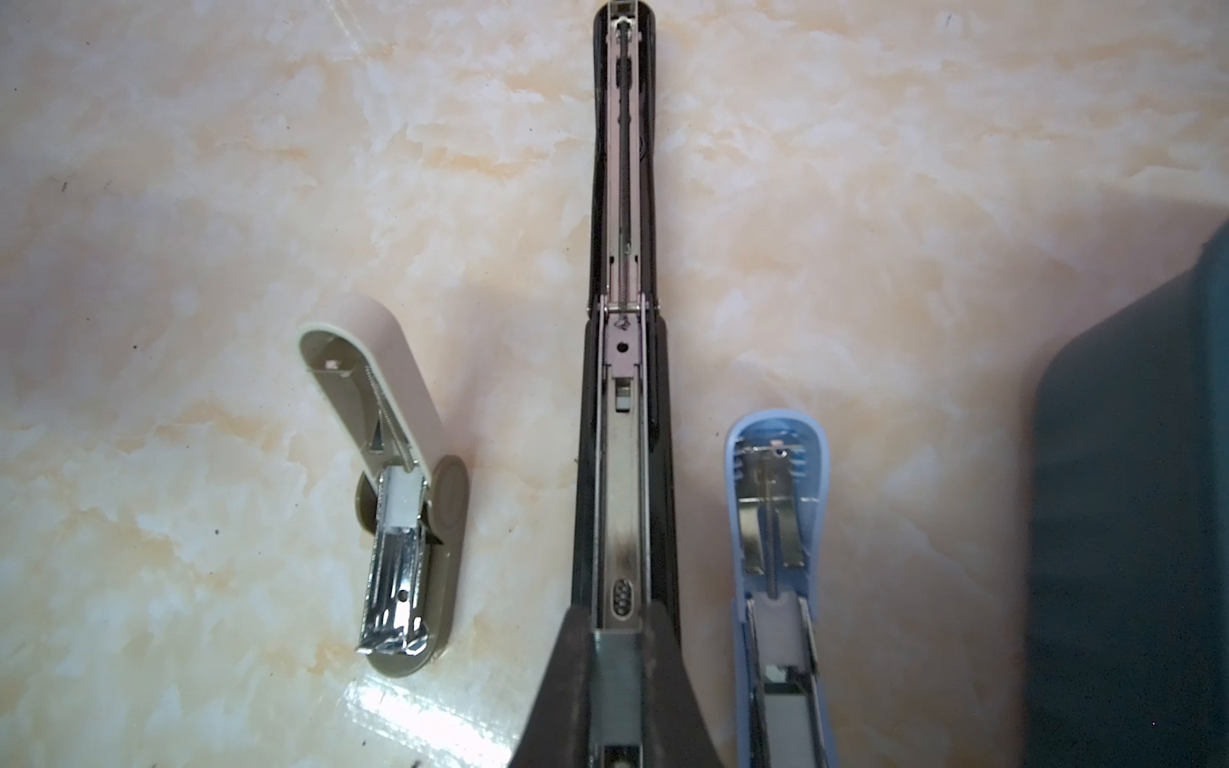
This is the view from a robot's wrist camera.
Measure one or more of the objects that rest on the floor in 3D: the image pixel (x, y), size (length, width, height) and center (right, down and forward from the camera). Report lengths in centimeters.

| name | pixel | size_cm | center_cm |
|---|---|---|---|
| beige stapler | [411, 493] | [9.4, 3.1, 6.9] | [-7.0, 3.3, 12.7] |

